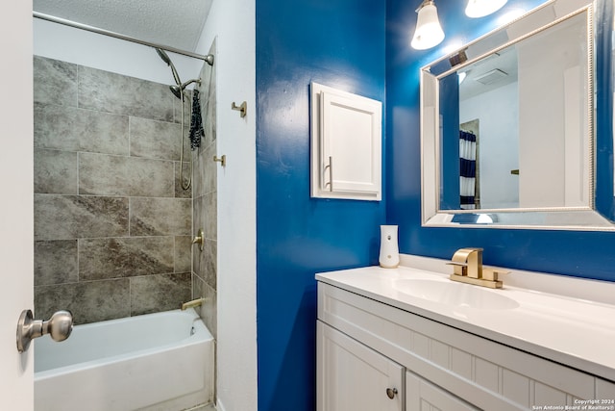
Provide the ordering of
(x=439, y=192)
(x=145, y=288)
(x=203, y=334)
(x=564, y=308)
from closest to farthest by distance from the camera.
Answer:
1. (x=564, y=308)
2. (x=439, y=192)
3. (x=203, y=334)
4. (x=145, y=288)

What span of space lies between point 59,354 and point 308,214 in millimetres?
2079

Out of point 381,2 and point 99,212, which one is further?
point 99,212

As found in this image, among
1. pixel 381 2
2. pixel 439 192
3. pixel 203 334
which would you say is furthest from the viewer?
pixel 203 334

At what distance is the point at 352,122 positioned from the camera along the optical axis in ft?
4.37

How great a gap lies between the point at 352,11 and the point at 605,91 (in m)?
1.12

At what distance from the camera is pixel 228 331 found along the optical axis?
144 cm

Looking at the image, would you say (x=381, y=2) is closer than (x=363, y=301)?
No

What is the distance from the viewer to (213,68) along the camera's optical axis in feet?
5.81

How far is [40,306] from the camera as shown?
1.85 m

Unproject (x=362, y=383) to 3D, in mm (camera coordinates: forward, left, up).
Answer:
(911, -193, -620)

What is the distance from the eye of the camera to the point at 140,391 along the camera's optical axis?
58.1 inches

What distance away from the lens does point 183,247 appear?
2326mm

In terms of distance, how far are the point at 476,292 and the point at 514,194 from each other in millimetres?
396

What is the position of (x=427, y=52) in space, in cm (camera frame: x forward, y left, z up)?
(130, -60, 76)

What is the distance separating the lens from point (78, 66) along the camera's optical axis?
6.46ft

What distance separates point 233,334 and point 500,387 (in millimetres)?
1144

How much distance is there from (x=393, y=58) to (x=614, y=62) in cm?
91

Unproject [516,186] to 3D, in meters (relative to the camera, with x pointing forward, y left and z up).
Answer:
(0.99, -0.79, 0.07)

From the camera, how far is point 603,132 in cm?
78

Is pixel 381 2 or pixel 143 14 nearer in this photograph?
pixel 381 2

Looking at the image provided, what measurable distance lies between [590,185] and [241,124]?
52.2 inches

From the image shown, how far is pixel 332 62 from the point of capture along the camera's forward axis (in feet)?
4.28
